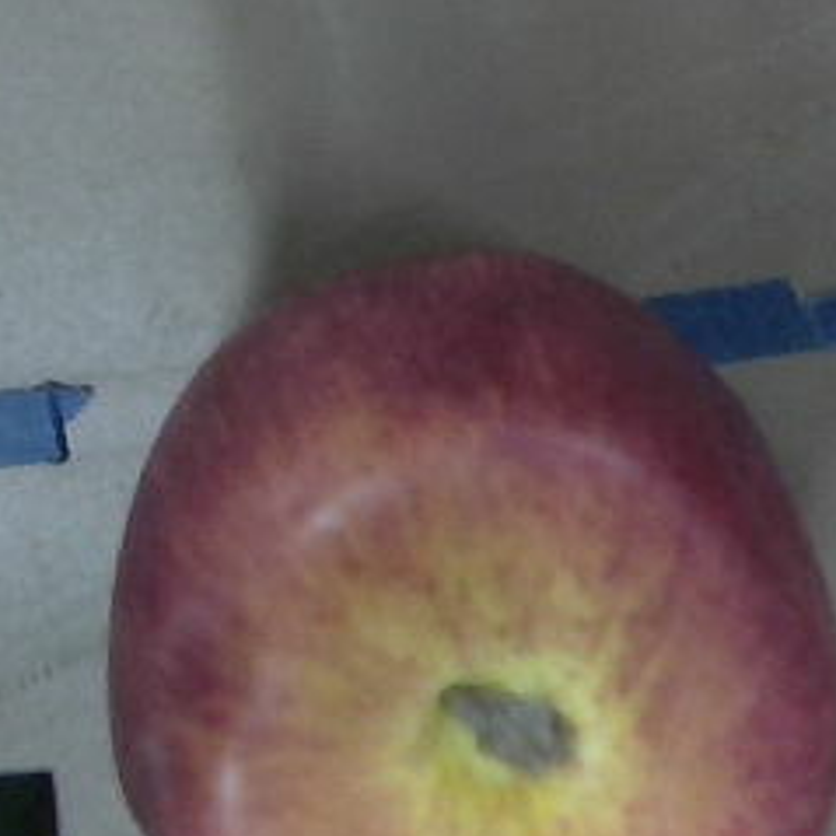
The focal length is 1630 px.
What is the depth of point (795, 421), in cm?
20.0
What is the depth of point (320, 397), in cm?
14.4
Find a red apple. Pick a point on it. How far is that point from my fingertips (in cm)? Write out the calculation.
Where the fingertips would meet: pixel (543, 799), depth ≈ 16.0 cm
Red apple: pixel (473, 666), depth ≈ 13.8 cm
Forward = object depth − fingertip depth = 13.8 − 16.0 = -2.2 cm
Right of the fingertips ≈ -0.7 cm
Down from the fingertips ≈ -1.9 cm
Straight-line distance = √(forward² + right² + down²) = √((-2.2)² + (-0.7)² + (-1.9)²) = 3.0 cm
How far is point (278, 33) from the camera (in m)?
0.19
